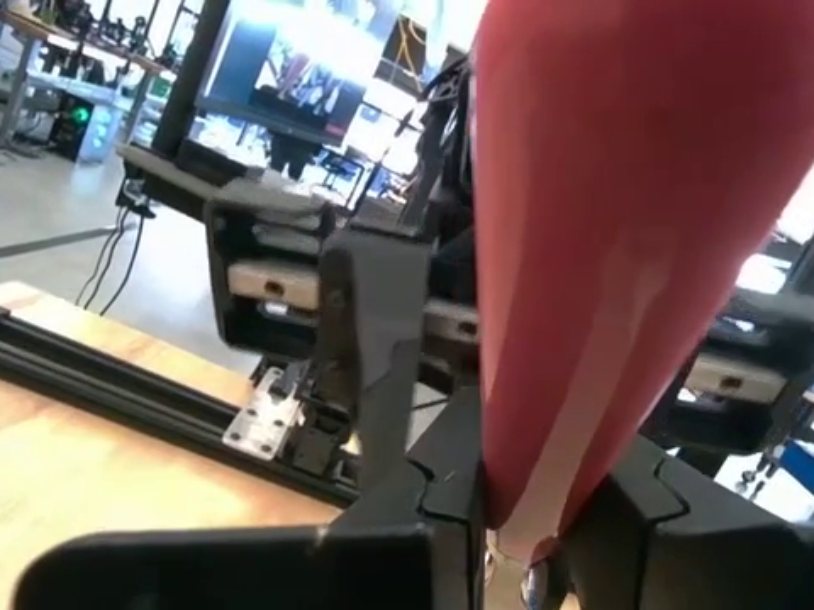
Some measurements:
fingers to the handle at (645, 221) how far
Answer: Distance is 7.0 cm.
